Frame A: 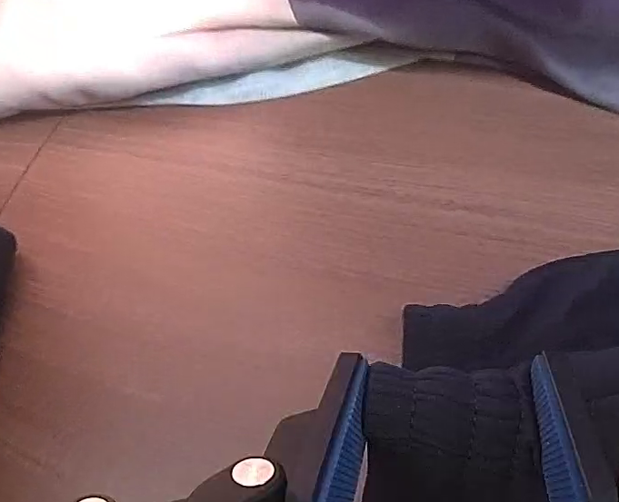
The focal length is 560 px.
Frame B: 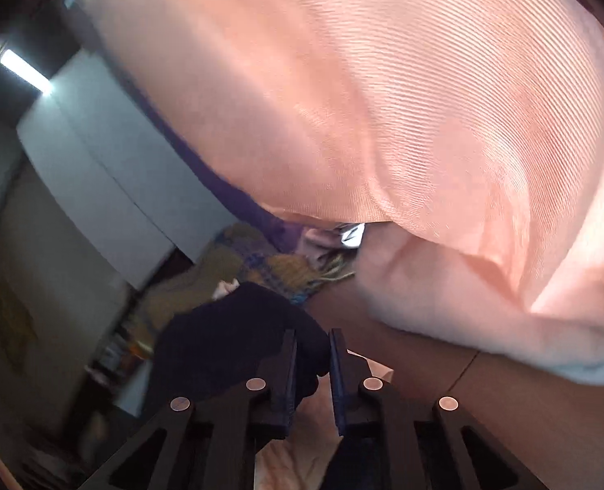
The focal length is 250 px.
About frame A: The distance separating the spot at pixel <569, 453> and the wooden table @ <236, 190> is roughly 22.8 cm.
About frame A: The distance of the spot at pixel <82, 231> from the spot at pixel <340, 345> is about 15.4 cm.
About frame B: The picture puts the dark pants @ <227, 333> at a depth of 13.9 cm.
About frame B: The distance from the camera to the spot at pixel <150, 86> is 13.9 cm.
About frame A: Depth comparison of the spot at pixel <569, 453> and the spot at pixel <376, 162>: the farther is the spot at pixel <376, 162>.
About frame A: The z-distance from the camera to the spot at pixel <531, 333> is 20.5 cm.
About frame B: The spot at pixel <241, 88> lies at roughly 14.6 cm from the camera.
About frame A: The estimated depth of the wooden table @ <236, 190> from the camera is 28.3 cm.
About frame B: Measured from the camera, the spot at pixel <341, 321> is 33.2 cm away.
